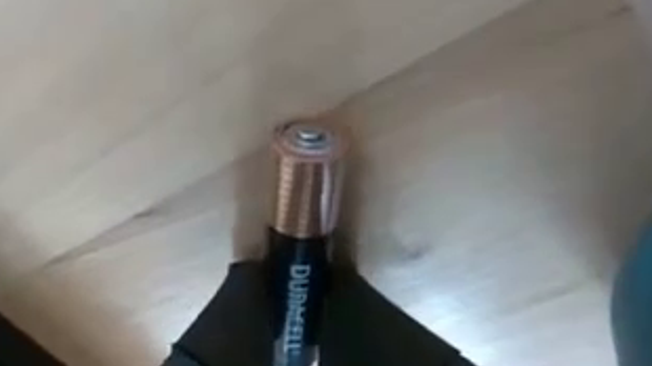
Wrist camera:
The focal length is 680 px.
point column 554, row 333 vs point column 198, row 141 farther:
Point column 554, row 333.
the single battery at column 303, row 236 to point column 198, row 141 dist:
19 mm.
the single battery at column 303, row 236 depth:
95 mm.
3D dist point column 554, row 333 to point column 505, row 68:
49 mm.
